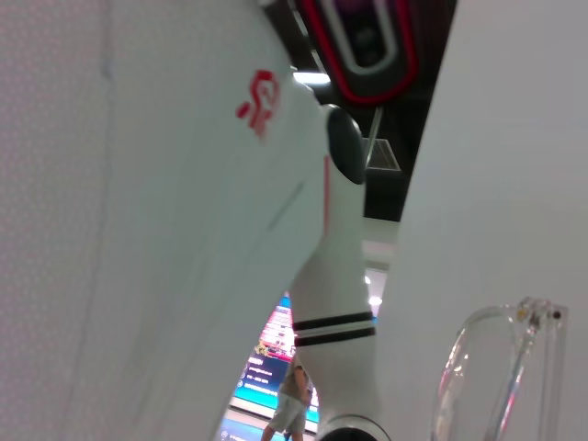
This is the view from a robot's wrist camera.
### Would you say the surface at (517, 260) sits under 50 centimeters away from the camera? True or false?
False

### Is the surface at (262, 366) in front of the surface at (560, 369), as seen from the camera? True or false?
False

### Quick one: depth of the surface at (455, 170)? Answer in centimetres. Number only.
81.3

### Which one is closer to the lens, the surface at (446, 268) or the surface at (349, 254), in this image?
surface at (349, 254)

